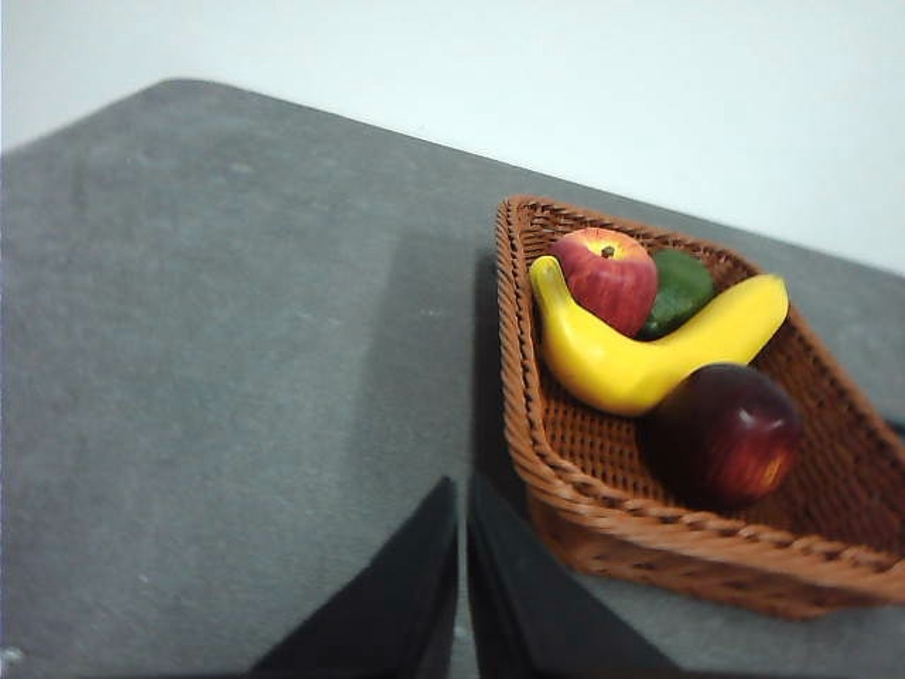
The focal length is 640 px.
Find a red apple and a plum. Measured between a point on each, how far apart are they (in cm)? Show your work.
Red apple: at (607, 275), depth ≈ 34.5 cm
Plum: at (726, 432), depth ≈ 28.0 cm
Offset in the image plane ≈ 8.3 cm
Depth offset = 34.5 - 28.0 = 6.5 cm
Straight-line distance = √(offset in the image plane² + depth offset²) = √(8.3² + 6.5²) = 10.5 cm
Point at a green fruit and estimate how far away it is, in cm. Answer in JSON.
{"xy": [682, 289], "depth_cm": 39.7}
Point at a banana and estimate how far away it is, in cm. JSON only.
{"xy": [638, 354], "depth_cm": 32.4}
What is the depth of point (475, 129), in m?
0.69
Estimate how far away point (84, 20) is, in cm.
62.8
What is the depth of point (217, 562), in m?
0.23
